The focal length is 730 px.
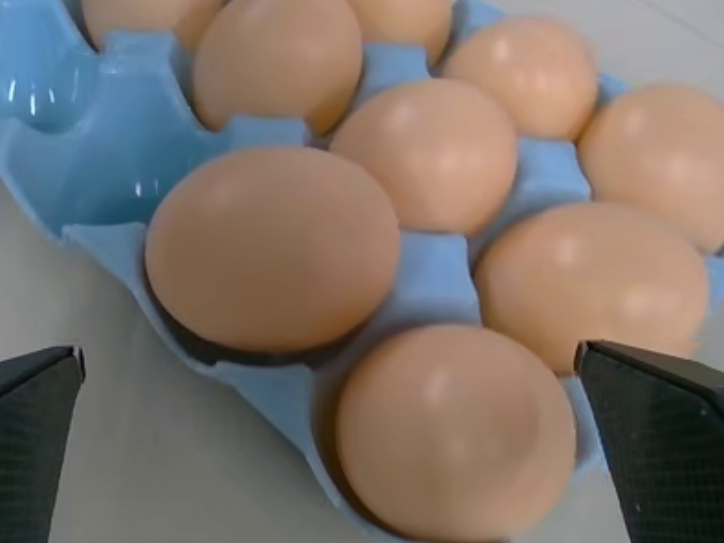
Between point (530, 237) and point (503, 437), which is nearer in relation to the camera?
point (503, 437)

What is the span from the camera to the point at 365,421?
0.124 meters

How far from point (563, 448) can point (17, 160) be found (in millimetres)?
126

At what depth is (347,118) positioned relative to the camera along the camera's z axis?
0.168 metres

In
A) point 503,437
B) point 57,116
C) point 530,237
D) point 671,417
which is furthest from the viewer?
point 57,116

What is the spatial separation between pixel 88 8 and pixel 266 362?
0.117m

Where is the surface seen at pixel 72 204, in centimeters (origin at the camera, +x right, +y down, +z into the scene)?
(-6.8, -1.6, 16.6)

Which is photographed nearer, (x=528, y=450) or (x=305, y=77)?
(x=528, y=450)

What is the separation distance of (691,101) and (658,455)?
0.124 m

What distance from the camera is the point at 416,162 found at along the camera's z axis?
0.155 metres

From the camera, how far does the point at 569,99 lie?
185mm

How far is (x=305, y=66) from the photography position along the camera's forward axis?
0.560 feet

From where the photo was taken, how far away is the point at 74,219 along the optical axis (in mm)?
165

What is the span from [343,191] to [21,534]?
8.1 cm

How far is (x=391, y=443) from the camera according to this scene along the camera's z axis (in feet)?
0.394

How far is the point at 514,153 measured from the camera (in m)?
0.164

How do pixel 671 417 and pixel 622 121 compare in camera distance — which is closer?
pixel 671 417

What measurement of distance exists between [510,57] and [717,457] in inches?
5.19

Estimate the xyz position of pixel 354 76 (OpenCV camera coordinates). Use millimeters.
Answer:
(-2, -48, 180)

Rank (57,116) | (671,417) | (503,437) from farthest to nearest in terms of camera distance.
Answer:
1. (57,116)
2. (503,437)
3. (671,417)

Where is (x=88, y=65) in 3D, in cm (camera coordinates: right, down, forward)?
(-7.1, -5.4, 18.6)

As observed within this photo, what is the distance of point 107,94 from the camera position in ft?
0.567
